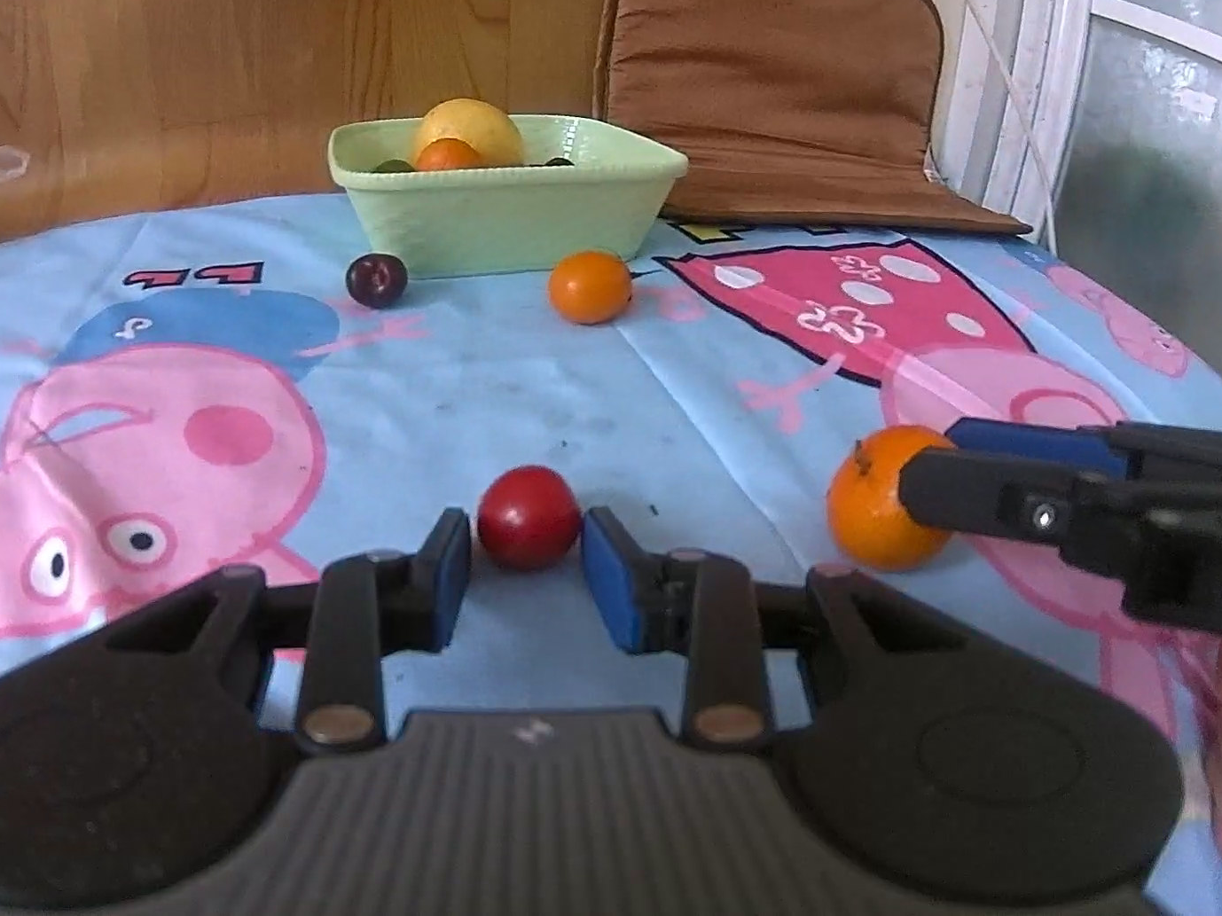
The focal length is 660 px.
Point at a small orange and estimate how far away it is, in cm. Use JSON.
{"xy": [591, 287], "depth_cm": 26.0}
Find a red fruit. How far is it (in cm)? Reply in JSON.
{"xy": [528, 518], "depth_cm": 15.1}
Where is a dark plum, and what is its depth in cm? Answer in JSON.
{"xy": [378, 280], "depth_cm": 26.7}
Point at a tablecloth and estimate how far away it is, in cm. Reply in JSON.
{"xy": [482, 403], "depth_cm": 22.1}
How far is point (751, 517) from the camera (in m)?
0.180
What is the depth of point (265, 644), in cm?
8.8
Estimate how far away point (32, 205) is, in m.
0.382
